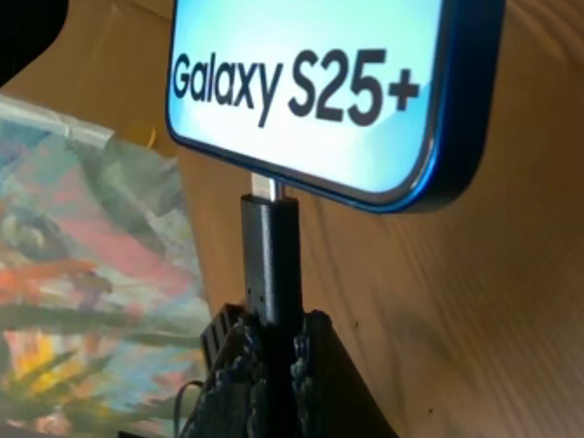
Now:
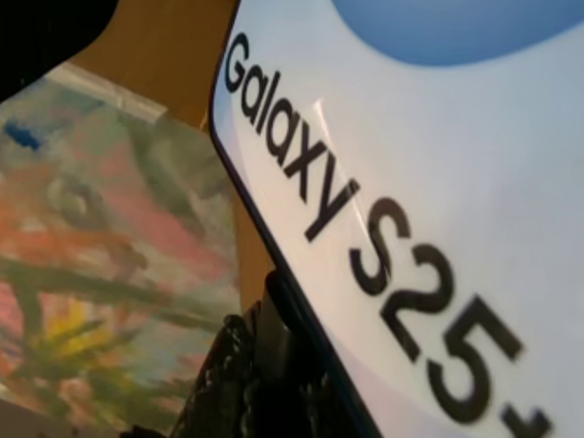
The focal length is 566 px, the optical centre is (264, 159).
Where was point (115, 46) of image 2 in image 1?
[56, 76]
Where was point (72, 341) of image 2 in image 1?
[43, 377]
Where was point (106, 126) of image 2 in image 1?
[55, 155]
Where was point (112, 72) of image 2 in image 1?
[56, 102]
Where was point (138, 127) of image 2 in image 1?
[87, 153]
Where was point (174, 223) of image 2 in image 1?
[134, 243]
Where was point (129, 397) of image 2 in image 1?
[108, 425]
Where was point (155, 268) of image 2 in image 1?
[120, 291]
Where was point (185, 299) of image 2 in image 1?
[153, 318]
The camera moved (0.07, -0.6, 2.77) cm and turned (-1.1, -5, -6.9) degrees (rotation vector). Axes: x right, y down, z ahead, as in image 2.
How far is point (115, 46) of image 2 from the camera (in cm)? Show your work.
In image 1: (56, 76)
Lens distortion: small
With the camera's turn undone = (56, 76) rotated by (1.1, 5, 6.9) degrees = (121, 46)
Parallax in x = 121 - 115 = 6 px, too small to triangulate
Estimated depth ≈ 78.1 cm
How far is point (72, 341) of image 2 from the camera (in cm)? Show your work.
In image 1: (43, 377)
Lens distortion: small
With the camera's turn undone = (43, 377) rotated by (1.1, 5, 6.9) degrees = (77, 334)
Parallax in y = 334 - 341 = -7 px, too small to triangulate
Estimated depth ≈ 124.6 cm
